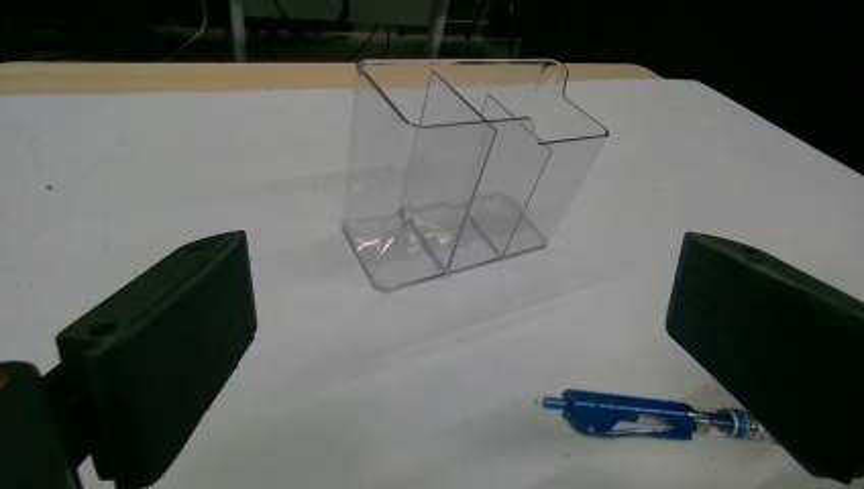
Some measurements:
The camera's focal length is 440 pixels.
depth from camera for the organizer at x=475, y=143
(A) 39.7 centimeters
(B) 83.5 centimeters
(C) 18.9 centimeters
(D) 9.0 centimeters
C
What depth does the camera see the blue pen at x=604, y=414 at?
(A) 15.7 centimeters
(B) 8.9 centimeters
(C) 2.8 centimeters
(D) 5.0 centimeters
A
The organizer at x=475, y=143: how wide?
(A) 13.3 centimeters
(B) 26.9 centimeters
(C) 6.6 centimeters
A
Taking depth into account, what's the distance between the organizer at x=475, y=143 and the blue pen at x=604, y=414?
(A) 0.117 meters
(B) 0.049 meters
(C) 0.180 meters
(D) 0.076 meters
A
